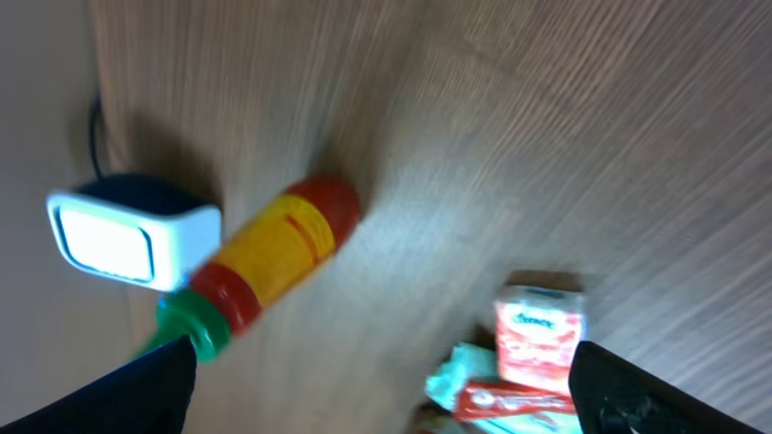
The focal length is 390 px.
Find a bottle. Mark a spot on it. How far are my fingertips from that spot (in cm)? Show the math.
Where the fingertips would meet: pixel (381, 359), depth ≈ 9.5 cm
Bottle: pixel (296, 234), depth ≈ 24.9 cm
Forward = object depth - fingertip depth = 24.9 - 9.5 = 15.4 cm
Right of the fingertips ≈ -5.4 cm
Down from the fingertips ≈ -2.3 cm
Straight-line distance = sqrt(forward^2 + right^2 + down^2) = sqrt(15.4^2 + (-5.4)^2 + (-2.3)^2) = 16.5 cm
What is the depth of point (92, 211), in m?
0.327
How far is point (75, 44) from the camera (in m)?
0.334
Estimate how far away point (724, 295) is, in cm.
22.9
